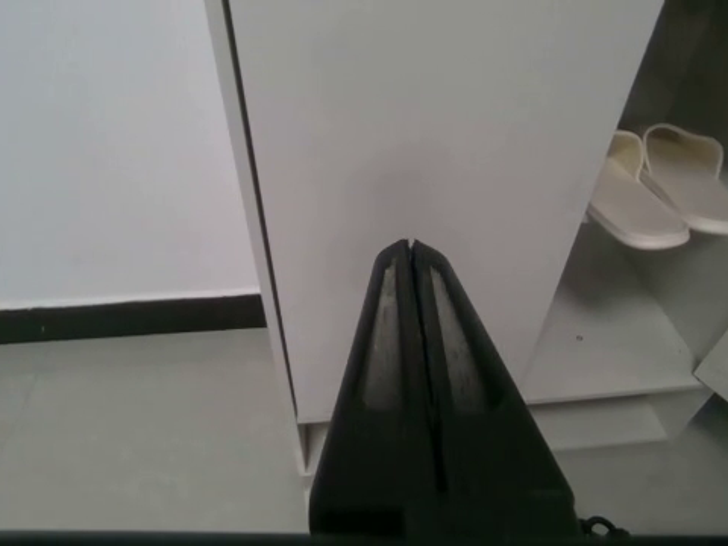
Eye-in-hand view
### Would you say the floor near x=70, y=425 sits under 100 centimetres away from the camera? Return a boolean.
True

### What is the depth value of the spot at x=658, y=505? A rough figure will do. Say it as you would aloud.
Sixty-one centimetres

### How far back from the lens is the spot at x=592, y=76? A rough figure will do. Say it as you would aloud.
Thirty centimetres

